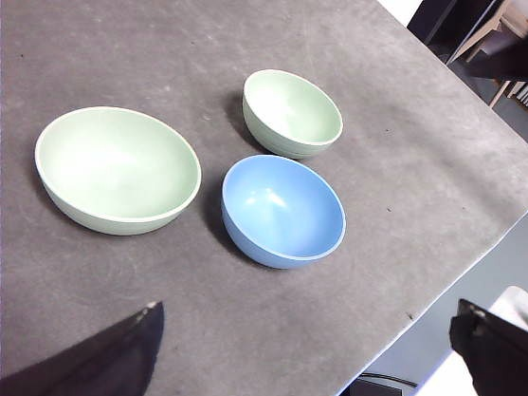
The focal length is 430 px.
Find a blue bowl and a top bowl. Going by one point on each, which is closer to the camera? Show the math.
Blue bowl: at (282, 214), depth ~ 49.9 cm
Top bowl: at (291, 116), depth ~ 62.8 cm
Depths: 49.9 < 62.8
Answer: blue bowl
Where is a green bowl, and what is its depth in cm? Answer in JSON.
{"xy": [120, 173], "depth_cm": 43.6}
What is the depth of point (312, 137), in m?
0.610
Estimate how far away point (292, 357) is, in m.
0.409
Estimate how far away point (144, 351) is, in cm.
9.6
